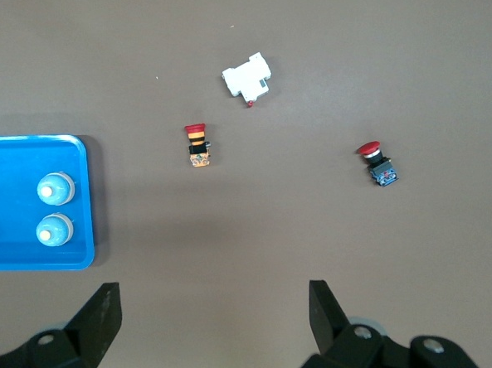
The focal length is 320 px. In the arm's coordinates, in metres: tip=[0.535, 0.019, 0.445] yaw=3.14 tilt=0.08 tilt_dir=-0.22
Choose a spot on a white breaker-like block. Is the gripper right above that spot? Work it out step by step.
White breaker-like block: at (246, 79)
Spot straight below the gripper: (247, 178)
Gap right in the picture ≈ 0.001 m
Gap up in the picture ≈ 0.177 m
Picture right, in the arm's axes = (cos(yaw), sin(yaw)) = (cos(3.14), sin(3.14)) = (-1.000, 0.002)
Picture up, in the arm's axes = (-sin(yaw), cos(yaw)) = (-0.002, -1.000)
Move = gap right · picture right + gap up · picture up = 0.001 · (-1.000, 0.002) + 0.177 · (-0.002, -1.000) = (-0.001, -0.177) m
New position = tip + move = (0.535, 0.019) + (-0.001, -0.177) = (0.534, -0.158) m
Distance to move = √((-0.001)² + (-0.177)²) = 0.177 m
Lined up (within 0.02 m)? 0.177 ≥ 0.02, so no
